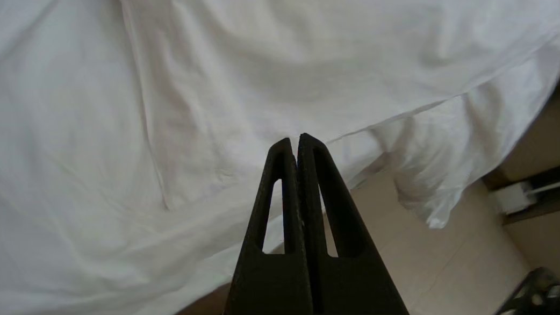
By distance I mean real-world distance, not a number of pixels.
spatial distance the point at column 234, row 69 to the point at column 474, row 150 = 459 millimetres
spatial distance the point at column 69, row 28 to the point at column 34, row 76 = 51 millimetres
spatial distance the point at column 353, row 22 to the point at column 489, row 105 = 300 millimetres
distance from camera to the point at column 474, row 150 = 578 millimetres
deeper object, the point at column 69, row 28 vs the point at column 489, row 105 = the point at column 489, row 105
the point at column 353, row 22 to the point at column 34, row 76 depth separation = 82 millimetres
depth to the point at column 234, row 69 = 290 millimetres
